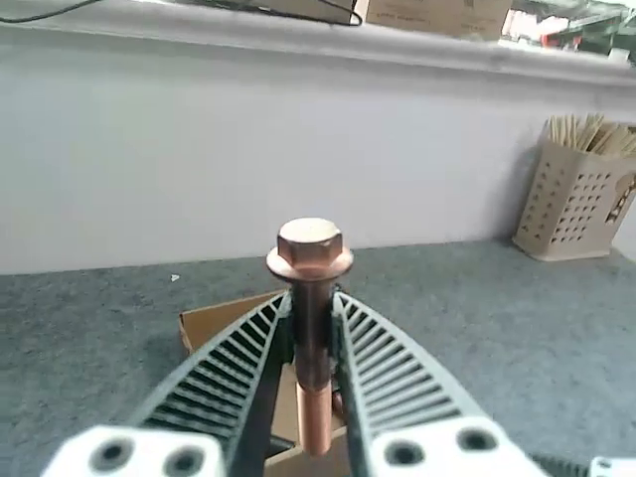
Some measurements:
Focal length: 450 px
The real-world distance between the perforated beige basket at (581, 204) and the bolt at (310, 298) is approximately 618 mm.
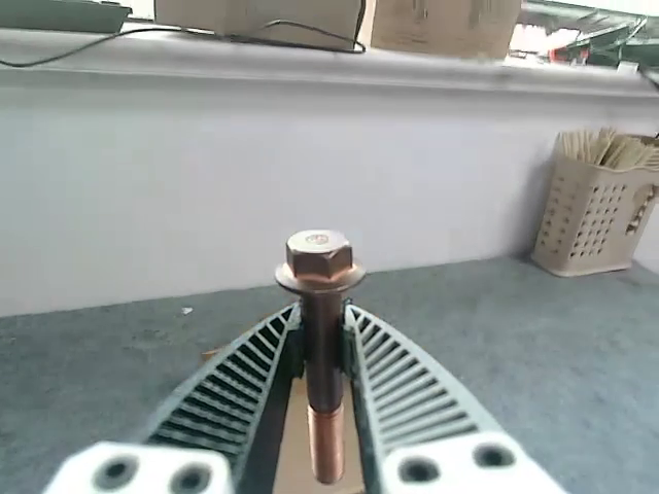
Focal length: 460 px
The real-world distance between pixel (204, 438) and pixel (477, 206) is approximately 600 mm.
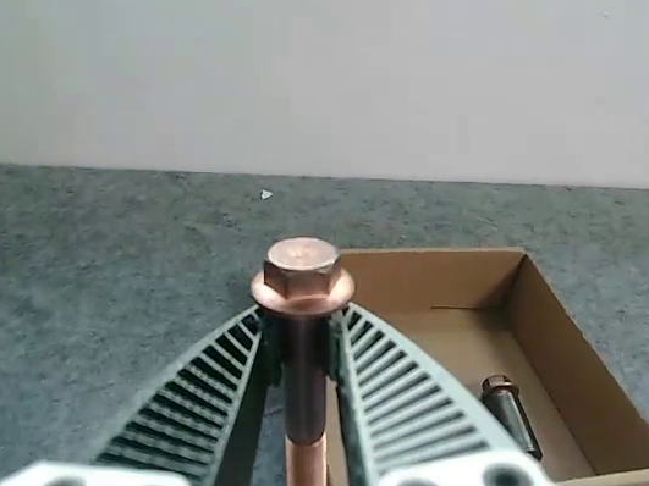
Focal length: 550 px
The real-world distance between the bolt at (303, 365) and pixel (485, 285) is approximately 269 mm.
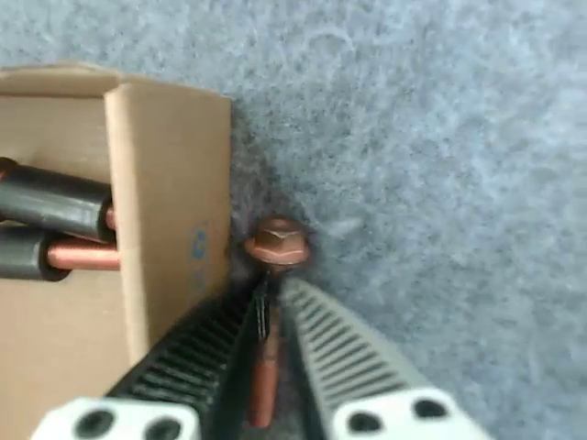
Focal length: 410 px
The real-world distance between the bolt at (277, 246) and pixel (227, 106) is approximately 42 mm.
